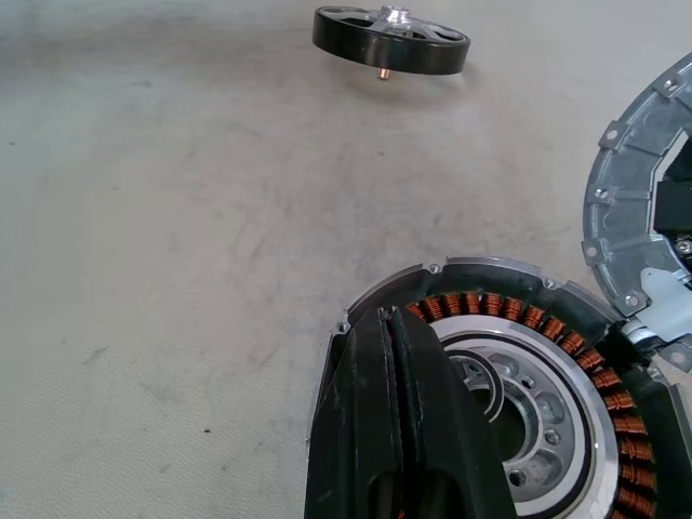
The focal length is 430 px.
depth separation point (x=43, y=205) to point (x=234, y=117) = 3.7 cm
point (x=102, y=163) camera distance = 18.7 cm
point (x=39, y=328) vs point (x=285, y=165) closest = point (x=39, y=328)
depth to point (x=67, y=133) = 20.0 cm
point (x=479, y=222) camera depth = 16.6 cm
